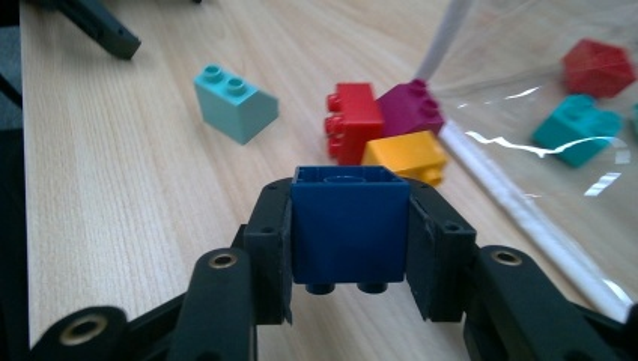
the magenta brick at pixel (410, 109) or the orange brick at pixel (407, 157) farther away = the magenta brick
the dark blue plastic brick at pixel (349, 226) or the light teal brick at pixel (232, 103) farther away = the light teal brick
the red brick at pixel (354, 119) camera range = 16 cm
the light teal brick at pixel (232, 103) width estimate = 4 cm
